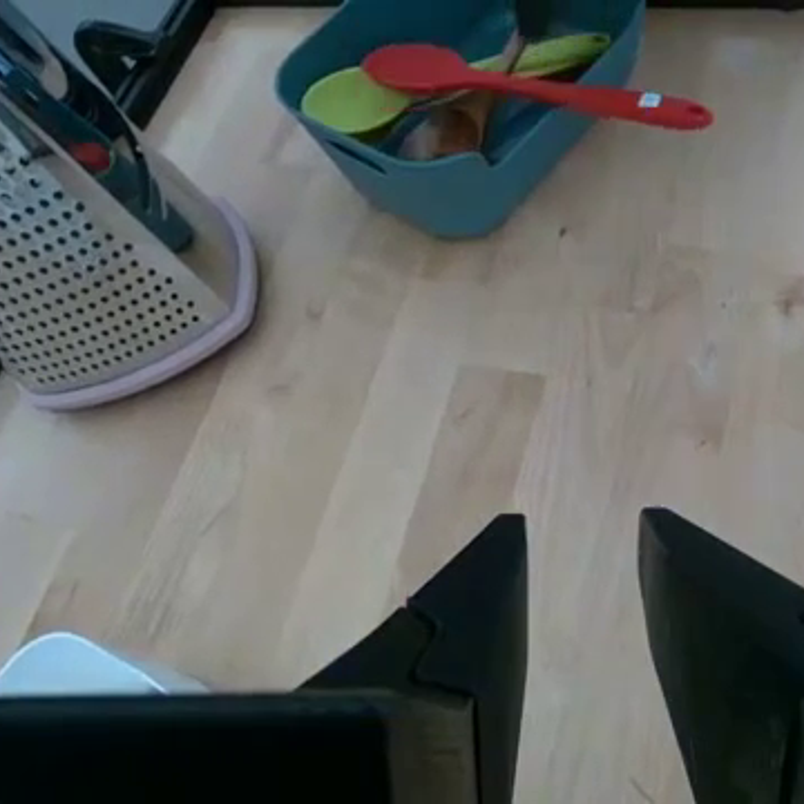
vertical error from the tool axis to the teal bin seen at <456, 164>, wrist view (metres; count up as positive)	0.047
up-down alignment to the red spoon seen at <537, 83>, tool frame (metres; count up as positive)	0.088
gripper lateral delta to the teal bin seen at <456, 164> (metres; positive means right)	-0.038
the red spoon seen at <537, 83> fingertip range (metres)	0.347
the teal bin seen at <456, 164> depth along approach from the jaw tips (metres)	0.293
